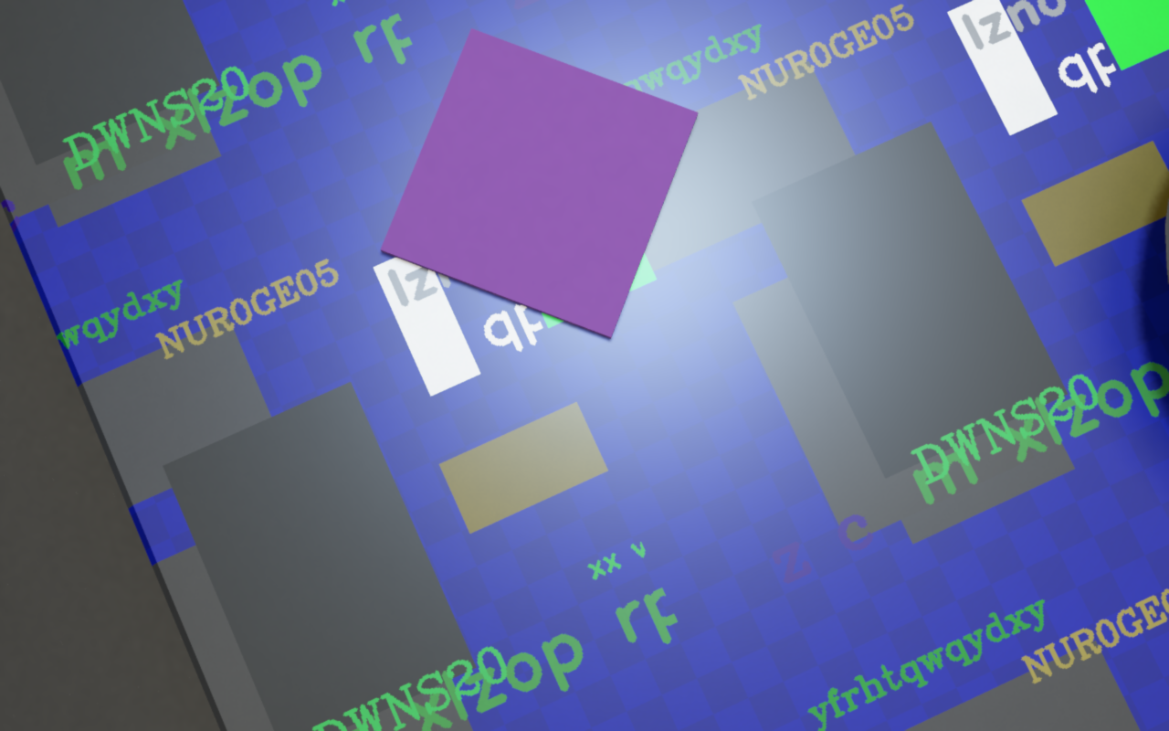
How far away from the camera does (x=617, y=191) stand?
446mm

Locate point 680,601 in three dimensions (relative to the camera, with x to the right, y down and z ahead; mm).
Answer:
(24, 60, 433)

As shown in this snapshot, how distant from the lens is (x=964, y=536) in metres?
0.436

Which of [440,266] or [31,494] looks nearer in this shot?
[440,266]

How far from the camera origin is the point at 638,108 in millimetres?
450

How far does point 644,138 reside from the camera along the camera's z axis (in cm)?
44.9

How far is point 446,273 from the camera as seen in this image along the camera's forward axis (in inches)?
17.45

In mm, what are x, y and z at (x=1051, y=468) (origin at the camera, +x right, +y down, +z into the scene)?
(120, 26, 438)

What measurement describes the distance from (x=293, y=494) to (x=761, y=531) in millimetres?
120

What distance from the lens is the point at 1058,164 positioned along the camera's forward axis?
0.450m

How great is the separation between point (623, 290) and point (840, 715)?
121 mm

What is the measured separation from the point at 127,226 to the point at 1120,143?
26.3 centimetres

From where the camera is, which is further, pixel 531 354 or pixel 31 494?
pixel 31 494

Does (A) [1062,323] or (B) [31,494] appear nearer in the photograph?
(A) [1062,323]

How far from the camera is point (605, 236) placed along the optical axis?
0.445m

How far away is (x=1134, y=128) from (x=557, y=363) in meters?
0.165

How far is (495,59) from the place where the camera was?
0.452 meters

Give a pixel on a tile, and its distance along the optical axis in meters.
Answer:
(540, 183), 0.447 meters
